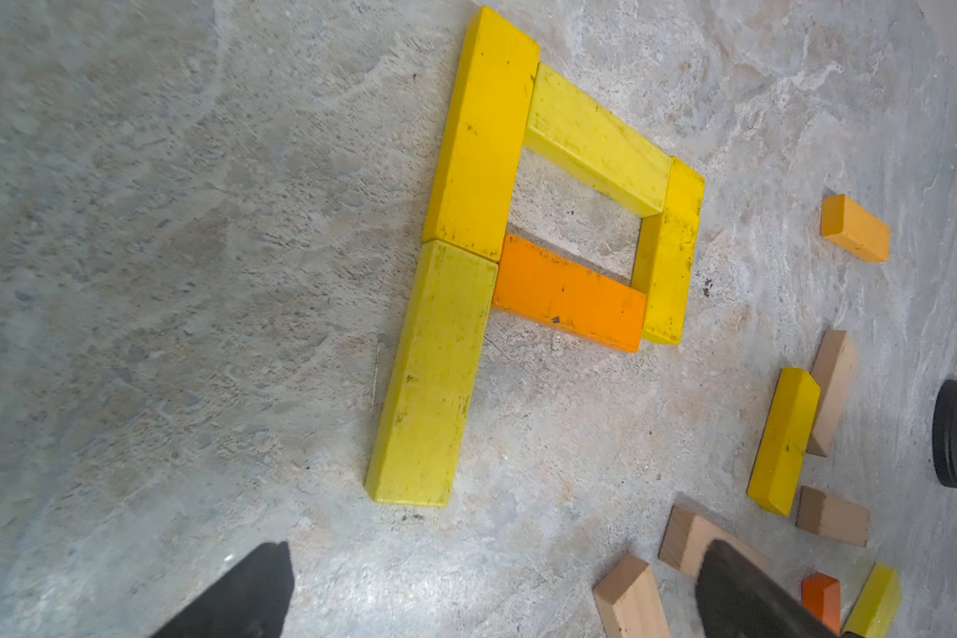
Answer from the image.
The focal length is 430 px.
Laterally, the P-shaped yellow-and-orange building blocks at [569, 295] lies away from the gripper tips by 1.3 in to the right.
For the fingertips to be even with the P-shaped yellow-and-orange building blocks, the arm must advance 4.1 in.
